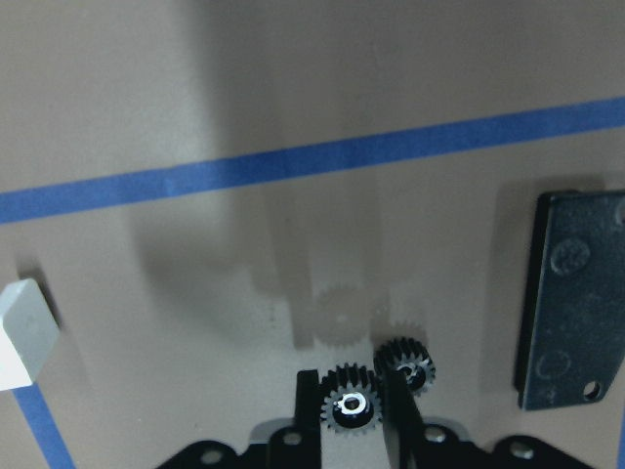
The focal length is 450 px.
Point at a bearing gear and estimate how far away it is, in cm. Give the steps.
Pixel: (404, 354)
Opposite edges: (381, 346), (434, 378)
Apparent span = √((434 − 381)² + (378 − 346)²) = 62 px
Real span ≈ 2.2 cm
Distance from the camera = focal length × real span / apparent span = 450 × 2.2 / 62 = 16.0 cm
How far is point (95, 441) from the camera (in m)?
0.179
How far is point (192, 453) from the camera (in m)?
0.105
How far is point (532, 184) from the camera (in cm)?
15.6
